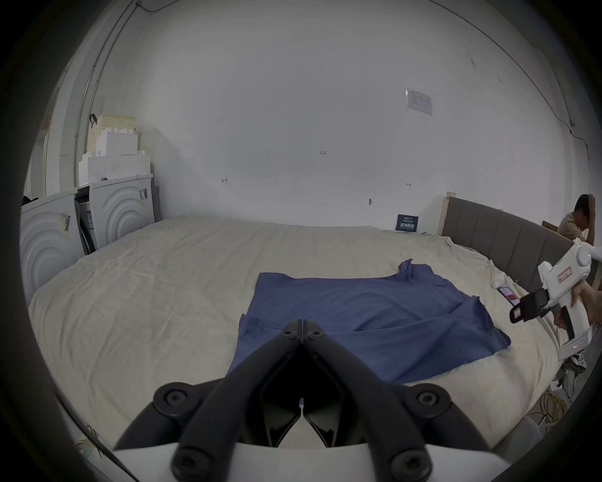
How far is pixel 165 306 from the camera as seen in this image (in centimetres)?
35.2

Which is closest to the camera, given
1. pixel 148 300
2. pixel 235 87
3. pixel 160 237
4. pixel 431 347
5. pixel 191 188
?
pixel 431 347

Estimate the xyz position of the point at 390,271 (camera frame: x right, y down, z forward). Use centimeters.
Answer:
(31.7, 10.7, 60.0)

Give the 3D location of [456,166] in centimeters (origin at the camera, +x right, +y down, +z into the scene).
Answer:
(117.0, -56.2, 99.0)

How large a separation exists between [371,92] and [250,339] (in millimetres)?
1404

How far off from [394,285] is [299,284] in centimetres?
29.1

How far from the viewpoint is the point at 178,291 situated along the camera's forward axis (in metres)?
0.412

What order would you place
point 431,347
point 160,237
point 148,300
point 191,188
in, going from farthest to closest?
point 191,188 > point 160,237 > point 148,300 > point 431,347

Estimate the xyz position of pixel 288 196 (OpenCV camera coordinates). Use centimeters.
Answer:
(-7.7, -28.3, 115.9)

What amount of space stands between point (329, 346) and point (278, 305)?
35.8cm

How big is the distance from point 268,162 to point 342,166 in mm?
466

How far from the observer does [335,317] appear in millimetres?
389

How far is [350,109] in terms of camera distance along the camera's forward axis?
3.107 feet

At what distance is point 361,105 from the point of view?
0.931 meters

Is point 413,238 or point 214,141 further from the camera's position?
point 214,141

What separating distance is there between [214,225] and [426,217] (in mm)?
1429

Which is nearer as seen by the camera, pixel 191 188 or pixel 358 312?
pixel 358 312

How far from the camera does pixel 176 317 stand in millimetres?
332

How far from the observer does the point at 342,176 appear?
109.8 cm

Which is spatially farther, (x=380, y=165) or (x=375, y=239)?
(x=380, y=165)

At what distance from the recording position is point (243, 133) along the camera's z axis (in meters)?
1.031

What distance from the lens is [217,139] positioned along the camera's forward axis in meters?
1.046

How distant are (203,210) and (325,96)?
1.141m
